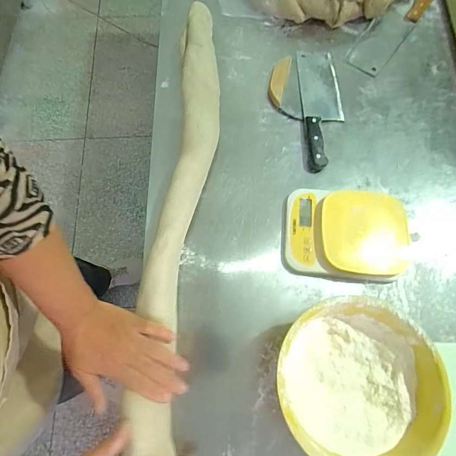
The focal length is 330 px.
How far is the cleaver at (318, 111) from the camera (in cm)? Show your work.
Edges: (309, 52), (322, 170)
Real span ≈ 23.5 cm
Span in pixels = √((322 − 309)² + (170 − 52)²) = 119 px
Distance = focal length × real span / span in pixels = 330 × 23.5 / 119 = 65.2 cm
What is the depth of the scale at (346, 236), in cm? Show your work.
Edges: (282, 237), (410, 237)
Real span ≈ 21.4 cm
Span in pixels = 410 − 282 = 128 px
Distance = focal length × real span / span in pixels = 330 × 21.4 / 128 = 55.2 cm
